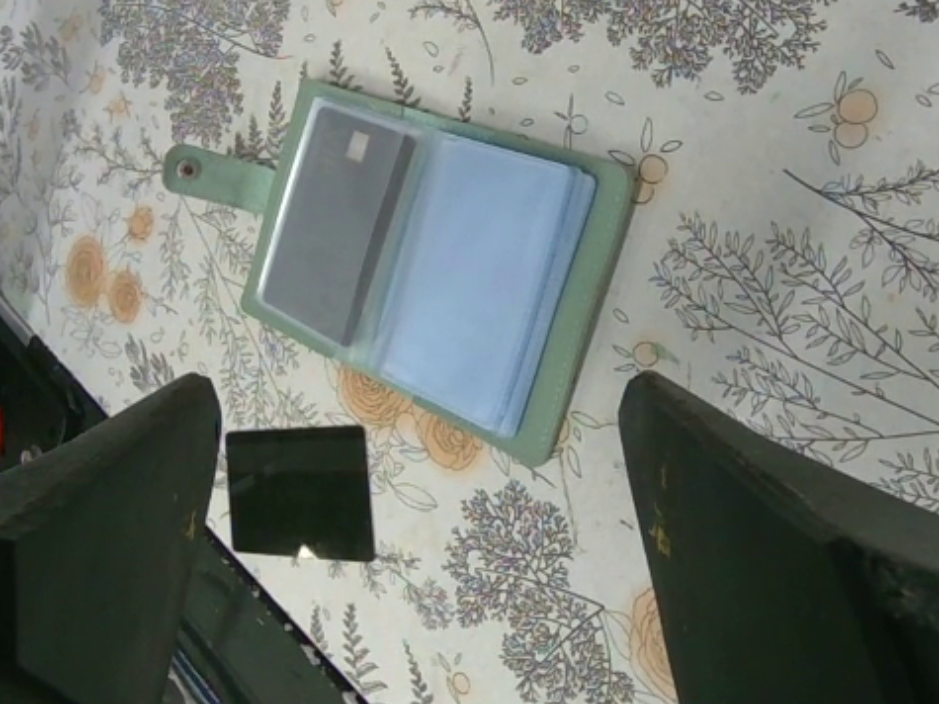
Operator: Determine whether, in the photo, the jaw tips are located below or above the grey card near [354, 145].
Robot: below
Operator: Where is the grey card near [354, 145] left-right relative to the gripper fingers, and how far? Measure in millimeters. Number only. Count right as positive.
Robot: -26
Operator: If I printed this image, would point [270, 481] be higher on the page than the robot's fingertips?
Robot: no
